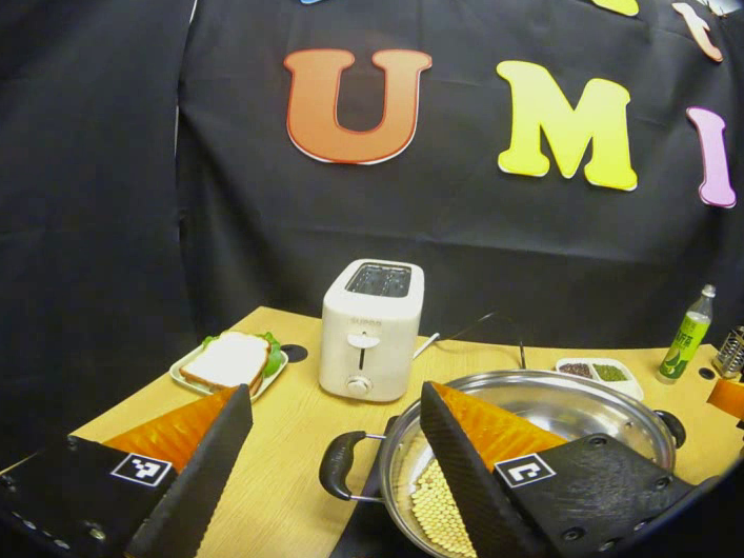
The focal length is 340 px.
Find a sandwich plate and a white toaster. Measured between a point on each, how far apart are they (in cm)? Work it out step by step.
Sandwich plate: pixel (182, 380), depth: about 37.9 cm
White toaster: pixel (374, 296), depth: about 40.6 cm
Gap across the image: about 28.6 cm
Depth gap = 40.6 - 37.9 = 2.7 cm
Straight-line distance = sqrt(gap across the image^2 + depth gap^2) = sqrt(28.6^2 + 2.7^2) = 28.7 cm
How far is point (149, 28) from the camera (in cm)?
52.1
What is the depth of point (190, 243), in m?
0.723
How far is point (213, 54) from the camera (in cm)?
65.5
